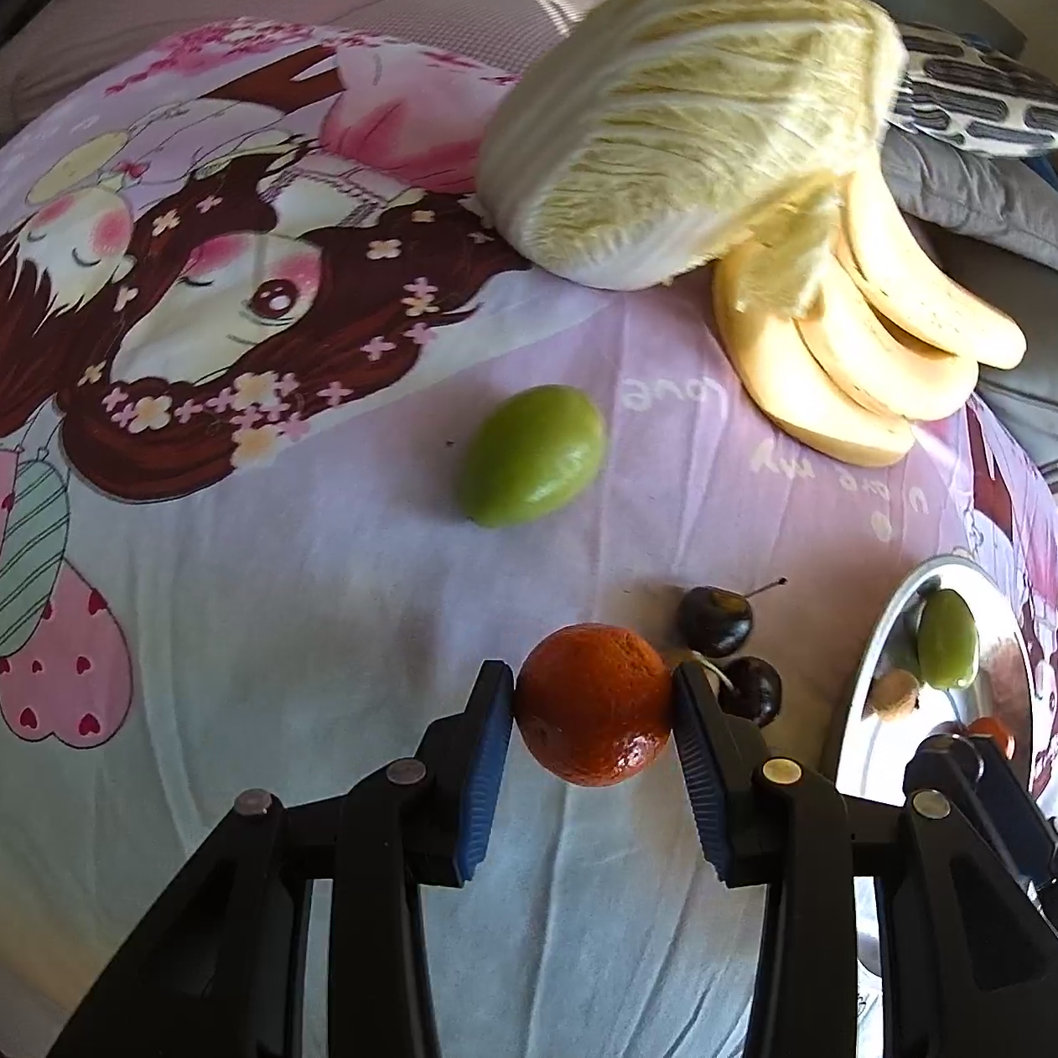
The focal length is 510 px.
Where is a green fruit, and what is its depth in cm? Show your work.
Position in the image: (536, 450)
Edges: (459, 490), (602, 419)
Span in the image = √((602 − 459)² + (490 − 419)²) = 160 px
Real span ≈ 5.0 cm
Depth = focal length × real span ÷ span in the image = 510 × 5.0 ÷ 160 = 15.9 cm
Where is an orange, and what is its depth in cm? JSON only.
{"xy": [591, 688], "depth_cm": 10.8}
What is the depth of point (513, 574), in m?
0.17
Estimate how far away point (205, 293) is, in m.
0.14
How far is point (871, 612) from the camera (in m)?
0.22
